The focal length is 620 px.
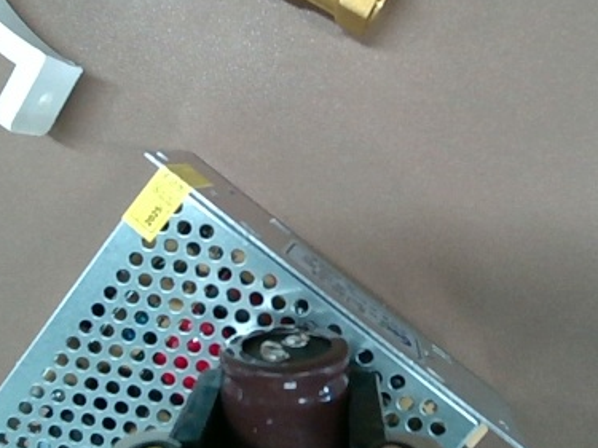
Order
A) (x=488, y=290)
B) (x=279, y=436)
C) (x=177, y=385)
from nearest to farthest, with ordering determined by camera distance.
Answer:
(x=279, y=436)
(x=177, y=385)
(x=488, y=290)

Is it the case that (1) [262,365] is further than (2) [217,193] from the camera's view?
No

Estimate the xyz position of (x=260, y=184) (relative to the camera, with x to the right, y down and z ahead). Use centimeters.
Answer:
(-1.2, -1.3, 20.1)

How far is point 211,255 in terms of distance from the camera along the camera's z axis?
16.6cm

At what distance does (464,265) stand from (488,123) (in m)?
0.045

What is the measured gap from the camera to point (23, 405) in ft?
0.591

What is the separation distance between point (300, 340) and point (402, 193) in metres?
0.068

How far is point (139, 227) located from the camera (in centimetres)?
16.6

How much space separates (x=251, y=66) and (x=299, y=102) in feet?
0.063

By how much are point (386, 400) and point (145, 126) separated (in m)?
0.114

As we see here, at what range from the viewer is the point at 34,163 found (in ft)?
0.687

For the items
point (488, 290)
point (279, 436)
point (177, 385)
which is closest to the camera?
point (279, 436)

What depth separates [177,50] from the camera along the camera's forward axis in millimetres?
198

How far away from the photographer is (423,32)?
188 millimetres

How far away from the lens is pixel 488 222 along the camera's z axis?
0.193 m

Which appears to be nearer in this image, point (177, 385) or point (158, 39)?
point (177, 385)

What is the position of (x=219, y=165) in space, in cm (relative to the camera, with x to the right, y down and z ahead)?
(-2.6, -1.9, 20.2)

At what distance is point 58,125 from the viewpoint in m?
0.207

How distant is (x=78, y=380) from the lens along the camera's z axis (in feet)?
0.575

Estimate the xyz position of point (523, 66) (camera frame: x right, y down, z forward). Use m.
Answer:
(0.069, -0.049, 0.185)

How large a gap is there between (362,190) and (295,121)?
3.1 cm

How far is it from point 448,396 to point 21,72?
0.150 m

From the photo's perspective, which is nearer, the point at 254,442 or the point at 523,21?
the point at 254,442
